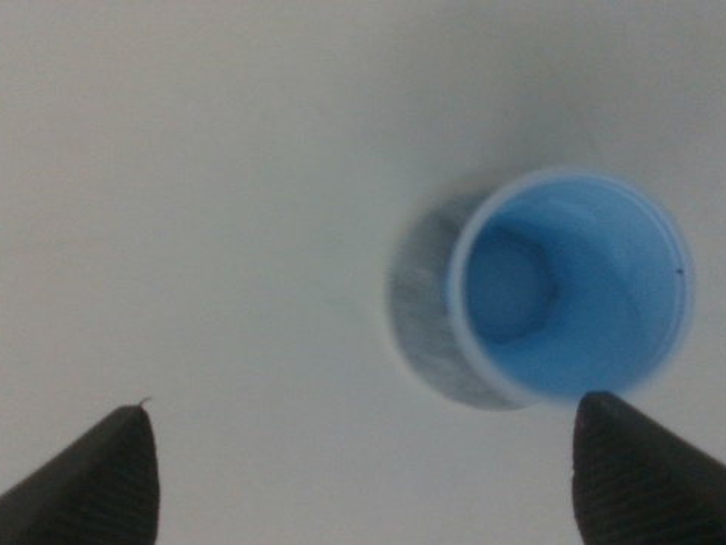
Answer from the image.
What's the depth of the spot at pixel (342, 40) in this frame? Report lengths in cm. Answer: Approximately 28.0 cm.
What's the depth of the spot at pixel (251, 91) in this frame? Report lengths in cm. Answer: Maybe 27.8 cm.
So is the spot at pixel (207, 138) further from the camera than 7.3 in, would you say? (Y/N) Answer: Y
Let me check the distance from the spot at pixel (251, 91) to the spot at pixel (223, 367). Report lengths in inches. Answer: I'd say 4.4 in.
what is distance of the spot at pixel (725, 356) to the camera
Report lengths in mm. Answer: Maybe 290 mm.
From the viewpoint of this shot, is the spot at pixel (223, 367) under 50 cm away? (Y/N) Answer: Y
